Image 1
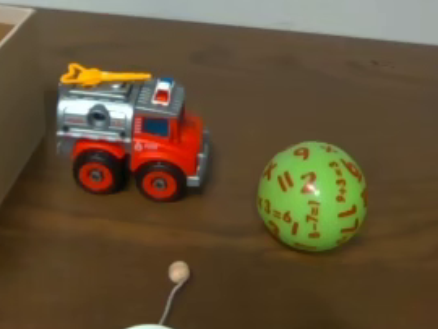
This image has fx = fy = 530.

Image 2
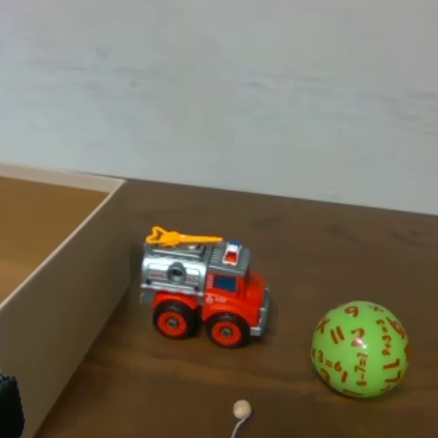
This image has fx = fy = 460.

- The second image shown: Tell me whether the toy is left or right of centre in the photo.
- Right
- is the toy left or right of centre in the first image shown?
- Right
